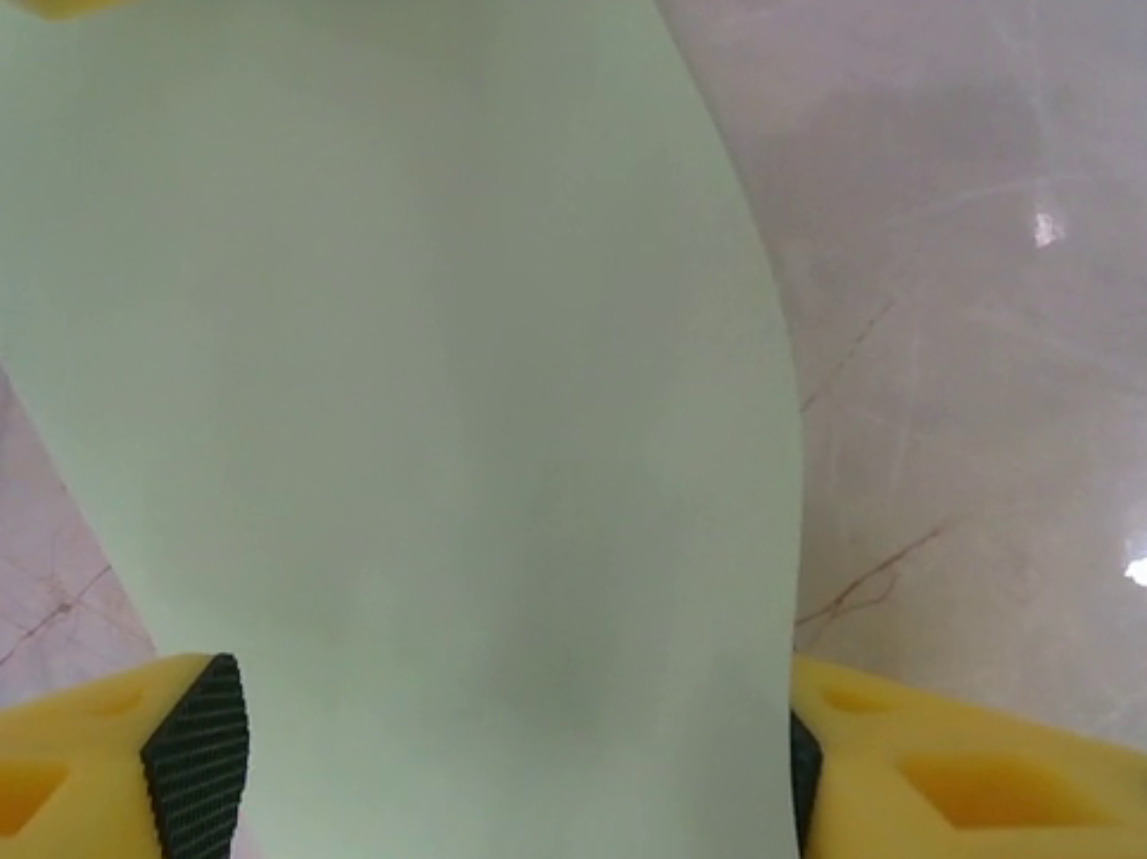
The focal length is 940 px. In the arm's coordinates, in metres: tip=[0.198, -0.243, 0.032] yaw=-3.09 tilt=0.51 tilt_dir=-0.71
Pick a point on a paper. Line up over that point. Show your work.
Paper: pixel (355, 252)
Going straight down, the gripper lands at: (535, 631)
Error right in the picture ≈ -0.022 m
Error up in the picture ≈ 0.045 m
Picture right, in the arm's axes = (cos(yaw), sin(yaw)) = (cos(-3.09), sin(-3.09)) = (-0.999, -0.052)
Picture up, in the arm's axes = (-sin(yaw), cos(yaw)) = (0.052, -0.999)
Move = error right × picture right + error up × picture up = -0.022 × (-0.999, -0.052) + 0.045 × (0.052, -0.999) = (0.024, -0.044) m
Target = tip + move = (0.198, -0.243) + (0.024, -0.044) = (0.222, -0.287) m
Length of the move = √(0.024² + (-0.044)²) = 0.050 m
Lined up before moving (within 0.02 m)? 0.050 ≥ 0.02, so no
